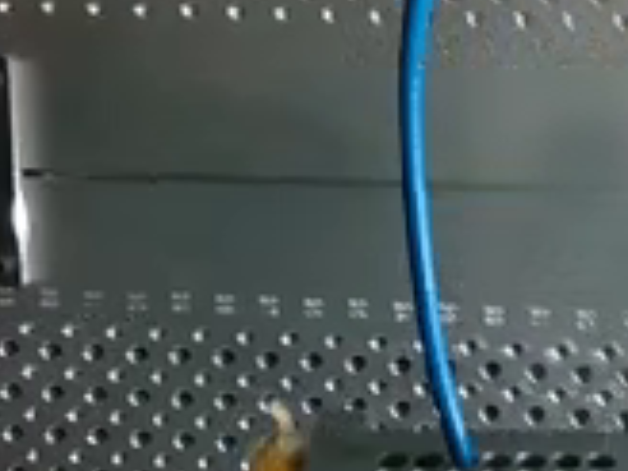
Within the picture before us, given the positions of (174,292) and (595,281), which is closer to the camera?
(595,281)

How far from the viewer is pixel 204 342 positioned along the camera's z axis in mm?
523

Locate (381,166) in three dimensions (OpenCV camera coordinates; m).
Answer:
(0.028, -0.029, 0.492)

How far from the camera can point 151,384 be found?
1.747ft

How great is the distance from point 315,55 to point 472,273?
11.2 cm

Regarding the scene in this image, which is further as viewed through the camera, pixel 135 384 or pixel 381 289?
pixel 135 384

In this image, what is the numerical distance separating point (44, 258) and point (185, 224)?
0.067 meters

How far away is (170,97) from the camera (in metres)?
0.510

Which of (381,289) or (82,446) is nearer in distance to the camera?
(381,289)

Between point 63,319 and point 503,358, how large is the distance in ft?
0.650

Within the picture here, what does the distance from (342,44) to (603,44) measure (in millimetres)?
107

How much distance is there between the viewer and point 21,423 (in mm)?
551

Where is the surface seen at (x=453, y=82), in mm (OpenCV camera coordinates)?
(58, -63, 479)

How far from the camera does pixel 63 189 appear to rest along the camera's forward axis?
20.77 inches

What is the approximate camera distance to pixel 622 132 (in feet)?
1.524

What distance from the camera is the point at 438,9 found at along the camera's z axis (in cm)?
47.5

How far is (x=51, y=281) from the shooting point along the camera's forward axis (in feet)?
1.758

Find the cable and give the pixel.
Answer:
(419, 151)
